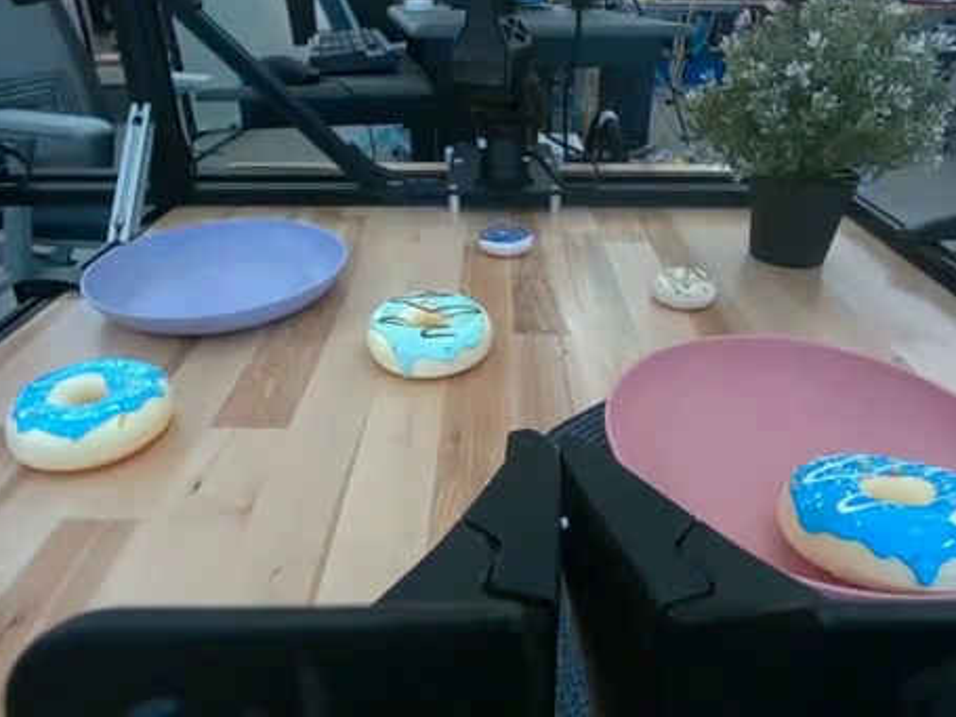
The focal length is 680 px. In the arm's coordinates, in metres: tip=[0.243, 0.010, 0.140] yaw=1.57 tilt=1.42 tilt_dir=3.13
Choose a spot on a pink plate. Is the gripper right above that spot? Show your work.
Pink plate: at (738, 415)
Where the gripper would land: below the image
Gap right in the image ≈ 0.133 m
Gap up in the image ≈ 0.221 m
Image right, in the arm's axes = (cos(yaw), sin(yaw)) = (cos(1.57), sin(1.57)) = (0.001, 1.000)
Image up, in the arm's axes = (-sin(yaw), cos(yaw)) = (-1.000, 0.001)
Move = gap right * image right + gap up * image up = 0.133 * (0.001, 1.000) + 0.221 * (-1.000, 0.001) = (-0.221, 0.133) m
New position = tip + move = (0.243, 0.010) + (-0.221, 0.133) = (0.022, 0.143) m
Length of the move = sqrt((-0.221)^2 + 0.133^2) = 0.258 m
Lined up (within 0.02 m)? 0.258 >= 0.02, so no
